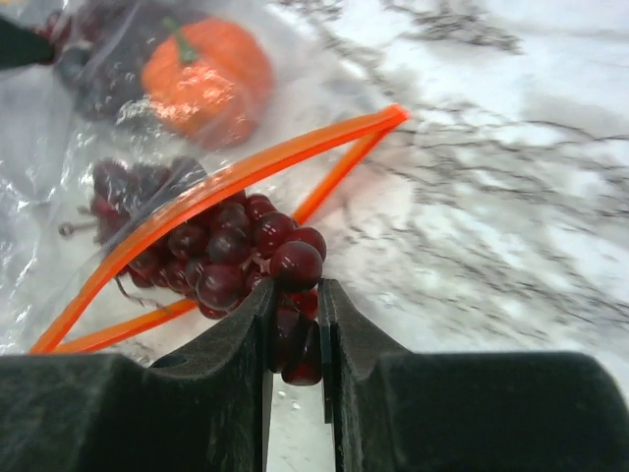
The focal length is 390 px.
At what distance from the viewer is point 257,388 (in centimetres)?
10.6

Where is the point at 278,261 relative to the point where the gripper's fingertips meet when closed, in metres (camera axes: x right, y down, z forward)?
(-0.007, -0.010, -0.004)

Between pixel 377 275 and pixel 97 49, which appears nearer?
pixel 377 275

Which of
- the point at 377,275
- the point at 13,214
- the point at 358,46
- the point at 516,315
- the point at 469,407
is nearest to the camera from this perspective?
the point at 469,407

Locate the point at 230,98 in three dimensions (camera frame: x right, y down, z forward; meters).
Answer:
(-0.049, -0.080, 0.221)

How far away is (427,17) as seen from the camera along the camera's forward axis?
24.9 centimetres

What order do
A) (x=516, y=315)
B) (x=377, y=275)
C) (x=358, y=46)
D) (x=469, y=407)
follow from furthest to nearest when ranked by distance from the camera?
(x=358, y=46), (x=377, y=275), (x=516, y=315), (x=469, y=407)

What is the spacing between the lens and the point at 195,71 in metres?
0.219

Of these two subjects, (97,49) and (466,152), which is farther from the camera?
(97,49)

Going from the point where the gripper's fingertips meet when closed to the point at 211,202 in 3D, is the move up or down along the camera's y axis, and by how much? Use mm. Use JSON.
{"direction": "up", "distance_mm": 34}

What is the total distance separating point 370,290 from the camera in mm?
204

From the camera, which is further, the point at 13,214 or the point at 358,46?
the point at 13,214

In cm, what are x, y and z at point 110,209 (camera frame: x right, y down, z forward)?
(-10.9, -1.5, 20.3)

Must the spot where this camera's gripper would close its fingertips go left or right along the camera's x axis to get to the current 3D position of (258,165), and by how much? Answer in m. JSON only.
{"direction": "left", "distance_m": 0.019}

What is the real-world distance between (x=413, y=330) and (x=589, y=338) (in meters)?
0.077

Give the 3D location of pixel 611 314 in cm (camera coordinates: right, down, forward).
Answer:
(13.2, 3.4, 17.1)

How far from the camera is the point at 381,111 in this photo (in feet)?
0.699

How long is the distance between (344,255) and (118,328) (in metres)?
0.135

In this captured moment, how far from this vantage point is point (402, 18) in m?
0.254

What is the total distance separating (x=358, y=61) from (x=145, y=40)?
5.25 inches

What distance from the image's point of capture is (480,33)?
0.235 meters

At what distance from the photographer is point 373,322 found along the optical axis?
7.79 inches

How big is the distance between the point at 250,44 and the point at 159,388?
0.234 m

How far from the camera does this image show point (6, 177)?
30.9 centimetres

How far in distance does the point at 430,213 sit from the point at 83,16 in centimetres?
25.2

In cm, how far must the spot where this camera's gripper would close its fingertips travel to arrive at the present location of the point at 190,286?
6.0
